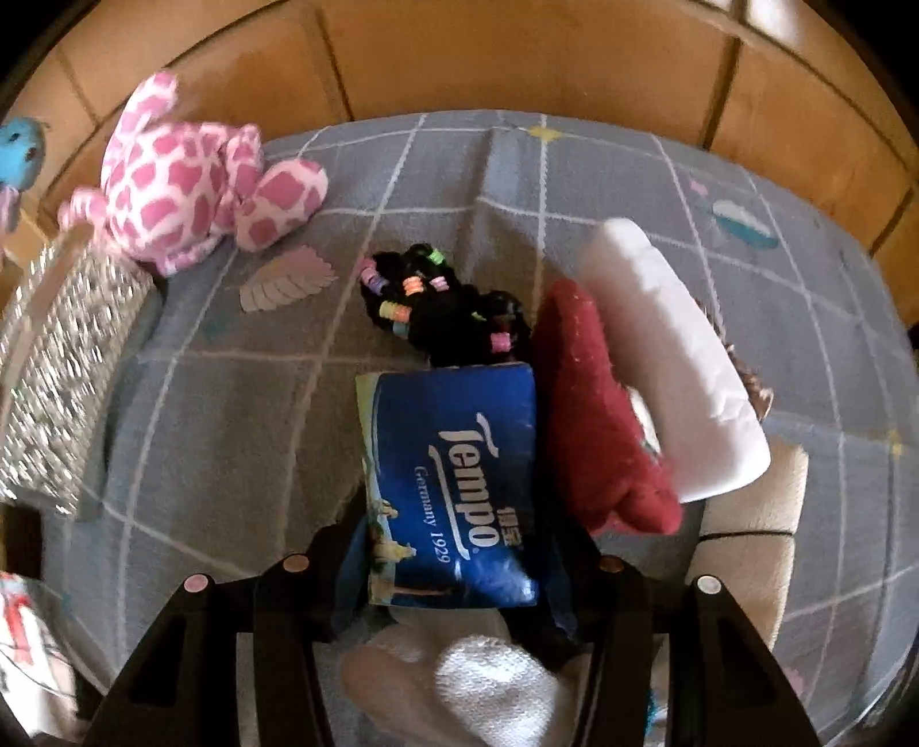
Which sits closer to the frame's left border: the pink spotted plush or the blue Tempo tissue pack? The pink spotted plush
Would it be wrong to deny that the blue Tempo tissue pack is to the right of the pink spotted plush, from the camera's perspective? Yes
